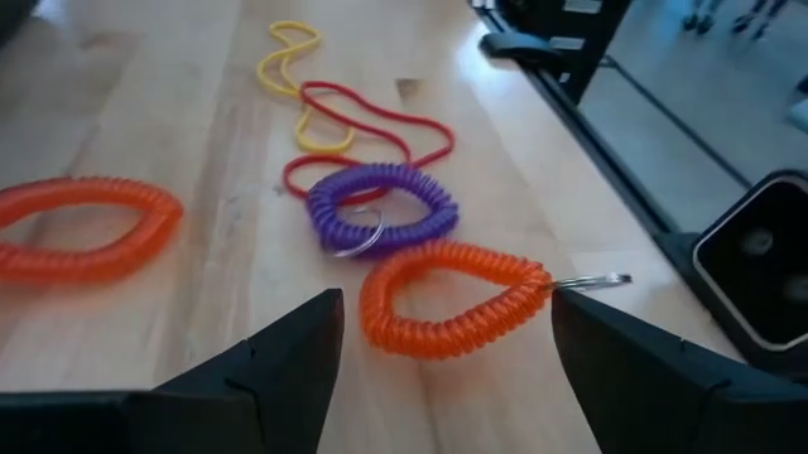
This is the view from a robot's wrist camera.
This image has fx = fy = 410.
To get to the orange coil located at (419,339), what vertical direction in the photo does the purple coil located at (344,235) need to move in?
Down.
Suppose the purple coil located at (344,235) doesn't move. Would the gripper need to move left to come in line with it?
Yes.
